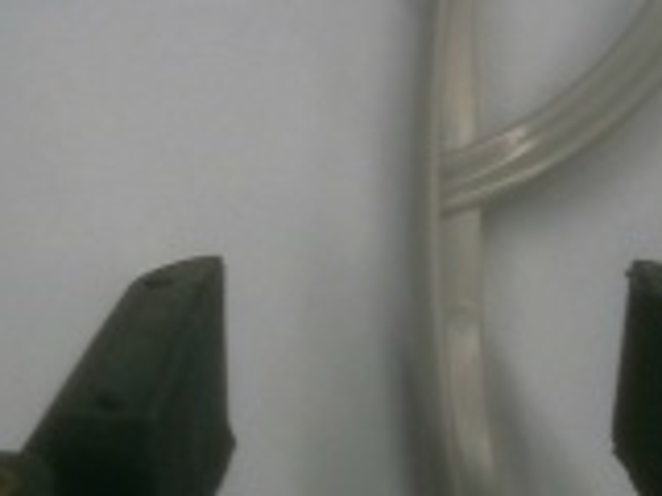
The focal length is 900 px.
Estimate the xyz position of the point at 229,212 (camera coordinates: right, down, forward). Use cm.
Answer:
(-1.5, -0.5, 13.9)

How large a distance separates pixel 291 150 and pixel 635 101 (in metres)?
0.05

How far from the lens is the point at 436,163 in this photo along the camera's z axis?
0.452ft

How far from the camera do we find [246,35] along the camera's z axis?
0.493ft

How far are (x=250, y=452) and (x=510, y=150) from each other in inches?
2.36

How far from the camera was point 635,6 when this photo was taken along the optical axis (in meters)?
0.15

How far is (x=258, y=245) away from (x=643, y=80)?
6.6 centimetres

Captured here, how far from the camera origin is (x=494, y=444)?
0.416 ft

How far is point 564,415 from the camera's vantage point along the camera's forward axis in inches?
5.06

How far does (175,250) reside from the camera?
137 millimetres

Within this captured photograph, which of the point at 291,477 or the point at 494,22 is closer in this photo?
the point at 291,477

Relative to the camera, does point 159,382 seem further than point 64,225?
No

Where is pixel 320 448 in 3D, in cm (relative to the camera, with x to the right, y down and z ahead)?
(-0.1, 2.8, 12.6)

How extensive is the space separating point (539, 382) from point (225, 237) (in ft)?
0.17

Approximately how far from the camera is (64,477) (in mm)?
67

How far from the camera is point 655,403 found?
0.09 meters

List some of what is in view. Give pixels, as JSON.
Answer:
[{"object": "grey hanger", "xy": [461, 390]}]

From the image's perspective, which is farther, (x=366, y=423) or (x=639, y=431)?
(x=366, y=423)
